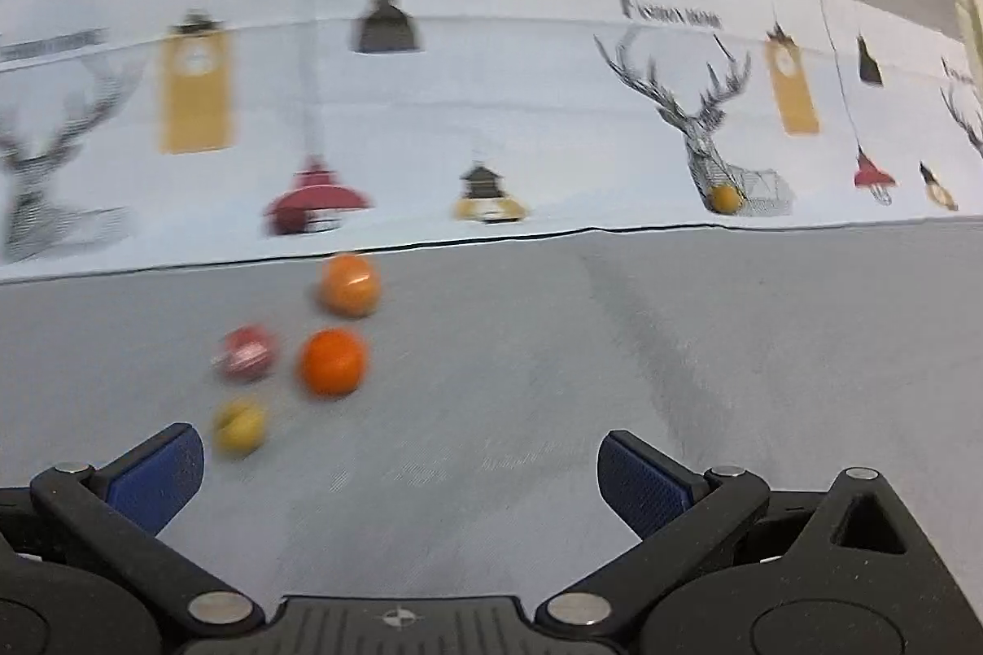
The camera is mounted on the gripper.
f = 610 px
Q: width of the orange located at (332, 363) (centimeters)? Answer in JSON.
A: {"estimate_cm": 3.6}
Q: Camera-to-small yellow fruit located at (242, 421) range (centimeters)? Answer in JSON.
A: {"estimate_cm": 28.1}
